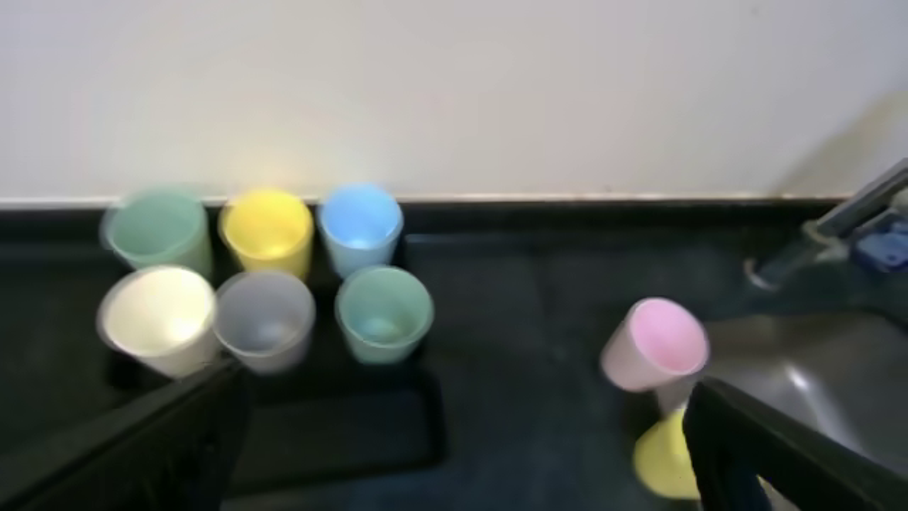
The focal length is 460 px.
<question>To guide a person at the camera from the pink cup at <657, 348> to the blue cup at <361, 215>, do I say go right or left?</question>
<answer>Left</answer>
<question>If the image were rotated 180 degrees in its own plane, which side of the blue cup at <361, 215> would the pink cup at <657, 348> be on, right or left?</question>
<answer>Left</answer>
